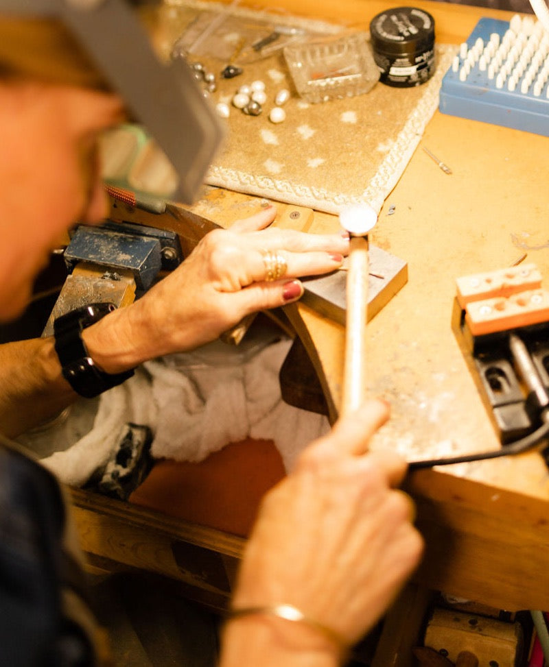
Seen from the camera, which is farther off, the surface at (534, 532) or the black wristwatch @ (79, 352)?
black wristwatch @ (79, 352)
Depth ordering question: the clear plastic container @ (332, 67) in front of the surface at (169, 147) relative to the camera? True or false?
False.
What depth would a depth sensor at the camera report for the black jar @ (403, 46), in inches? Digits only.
33.4
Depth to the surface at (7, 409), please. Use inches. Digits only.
32.6
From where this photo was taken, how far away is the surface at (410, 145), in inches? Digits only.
32.5
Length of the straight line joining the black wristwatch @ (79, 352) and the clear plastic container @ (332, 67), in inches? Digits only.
13.4
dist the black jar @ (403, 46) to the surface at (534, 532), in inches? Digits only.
16.7
